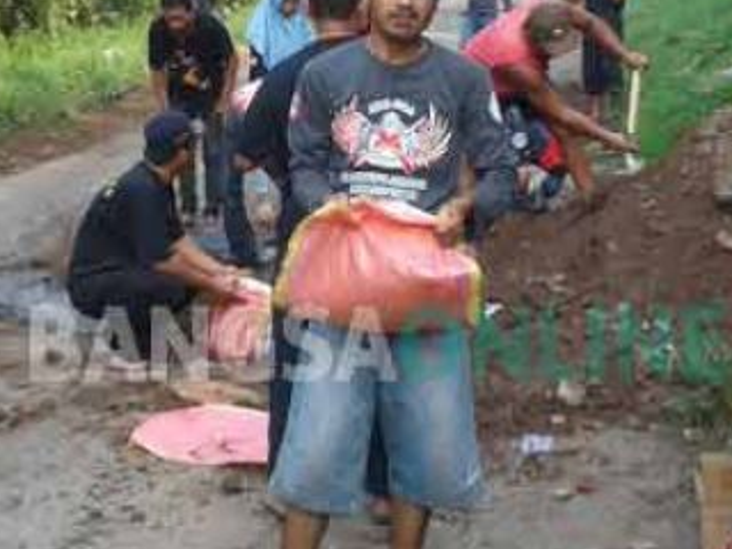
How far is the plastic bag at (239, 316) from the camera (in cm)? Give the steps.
Opposite edges: (242, 276), (242, 364)
Physical span ≈ 34.5 cm
Span in the image = 364 − 276 = 88 px
Focal length ≈ 1570 px
Depth = focal length × physical span / span in the image = 1570 × 34.5 / 88 = 615.5 cm
